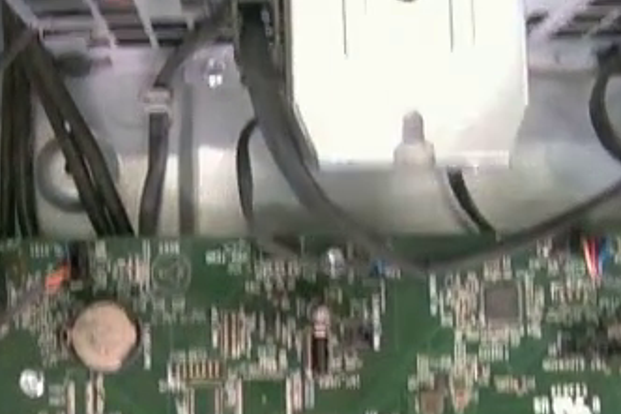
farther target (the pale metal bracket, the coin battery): The coin battery.
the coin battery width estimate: 2.1 cm.
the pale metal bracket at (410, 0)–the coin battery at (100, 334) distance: 13.2 cm.
